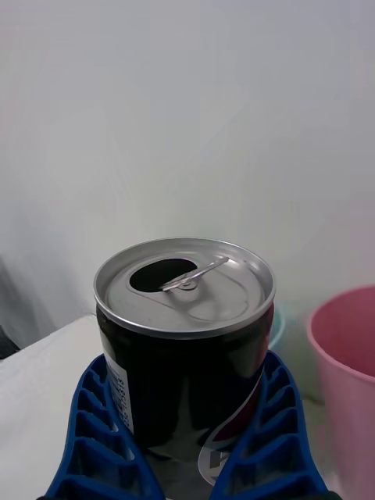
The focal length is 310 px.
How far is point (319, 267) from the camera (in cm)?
39.1
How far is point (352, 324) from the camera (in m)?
0.338
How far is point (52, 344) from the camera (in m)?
0.908
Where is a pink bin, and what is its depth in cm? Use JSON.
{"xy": [343, 337], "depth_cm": 33.8}
